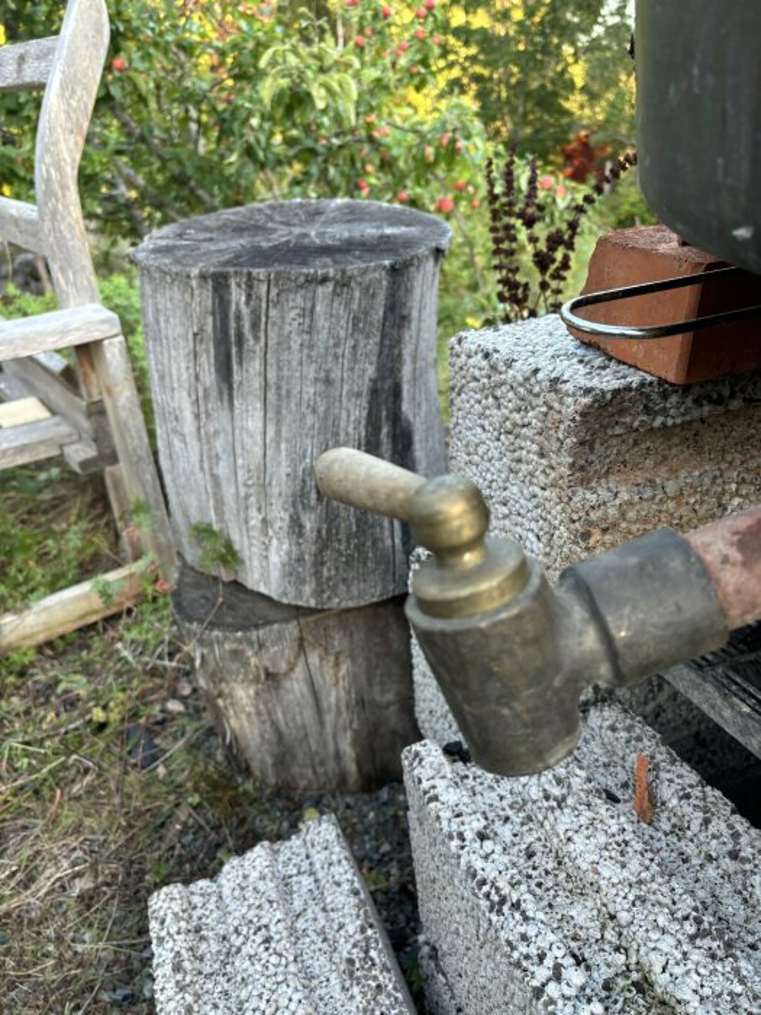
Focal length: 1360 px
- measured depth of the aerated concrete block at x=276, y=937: 3.5 feet
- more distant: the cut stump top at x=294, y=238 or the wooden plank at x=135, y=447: The wooden plank
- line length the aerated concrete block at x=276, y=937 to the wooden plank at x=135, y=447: 2.4 feet
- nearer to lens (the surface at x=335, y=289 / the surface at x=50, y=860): The surface at x=335, y=289
